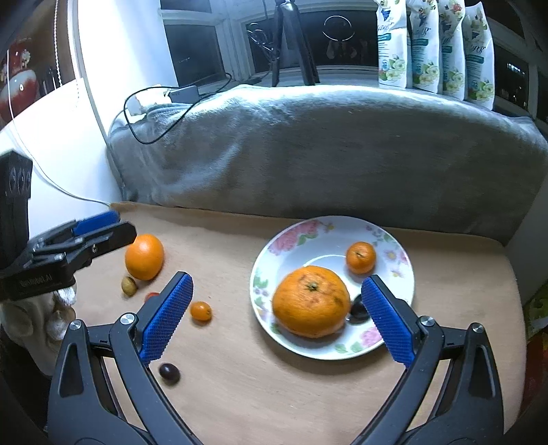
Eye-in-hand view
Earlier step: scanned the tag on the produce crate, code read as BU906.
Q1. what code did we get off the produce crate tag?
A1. The produce crate tag read BU906.

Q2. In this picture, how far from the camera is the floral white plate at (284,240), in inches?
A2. About 10.5 inches.

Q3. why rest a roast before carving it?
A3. Resting lets the juices settle back into the meat so fewer run out when it's cut.

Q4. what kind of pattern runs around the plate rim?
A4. The rim has a floral pattern with pink flowers and green leaves.

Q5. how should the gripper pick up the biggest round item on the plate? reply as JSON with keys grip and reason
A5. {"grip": "gentle, wide grasp around the sides", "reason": "it is round and could roll or bruise if squeezed hard"}

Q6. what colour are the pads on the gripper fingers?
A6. Blue

